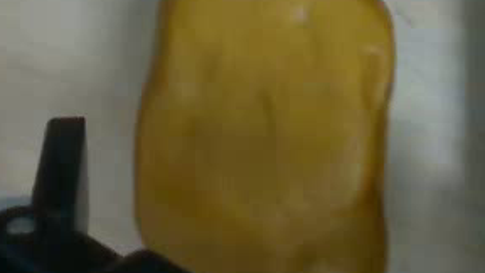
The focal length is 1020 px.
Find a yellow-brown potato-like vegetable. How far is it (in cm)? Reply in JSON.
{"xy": [260, 167], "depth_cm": 20.4}
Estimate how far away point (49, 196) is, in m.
0.149
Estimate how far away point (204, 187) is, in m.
0.205
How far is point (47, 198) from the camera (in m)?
0.148
